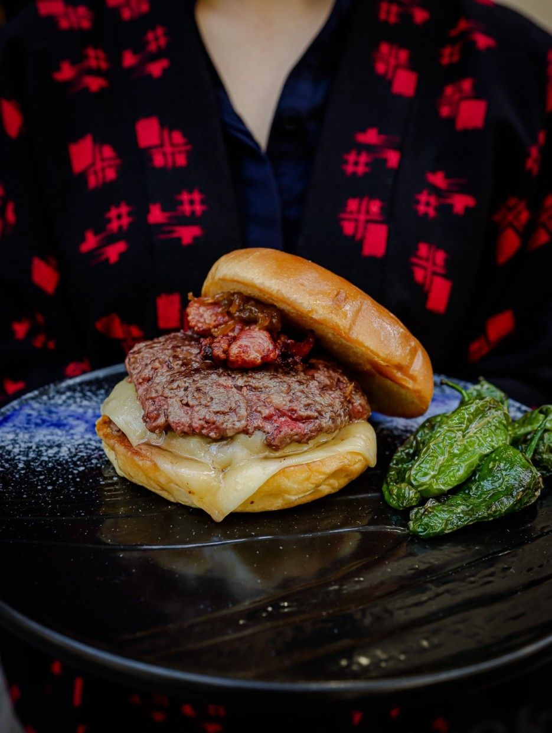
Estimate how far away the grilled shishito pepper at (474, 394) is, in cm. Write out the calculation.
Edge pixels: (440, 381), (507, 406)
Physical span ≈ 3.2 cm
Span in pixels = √((507 - 440)² + (406 - 381)²) = 72 px
Focal length ≈ 590 px
Depth = focal length · physical span / span in pixels = 590 · 3.2 / 72 = 26.2 cm
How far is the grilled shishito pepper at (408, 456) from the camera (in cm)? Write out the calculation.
Edge pixels: (429, 417), (401, 510)
Physical span ≈ 3.7 cm
Span in pixels = √((429 - 401)² + (510 - 417)²) = 97 px
Depth = focal length · physical span / span in pixels = 590 · 3.7 / 97 = 22.5 cm
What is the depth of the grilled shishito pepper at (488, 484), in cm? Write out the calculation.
Edge pixels: (410, 514), (542, 436)
Physical span ≈ 5.2 cm
Span in pixels = √((542 - 410)² + (514 - 436)²) = 153 px
Depth = focal length · physical span / span in pixels = 590 · 5.2 / 153 = 20.1 cm
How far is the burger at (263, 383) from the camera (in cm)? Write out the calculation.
Edge pixels: (365, 292), (163, 498)
Physical span ≈ 10.4 cm
Span in pixels = √((365 - 163)² + (498 - 292)²) = 289 px
Depth = focal length · physical span / span in pixels = 590 · 10.4 / 289 = 21.2 cm
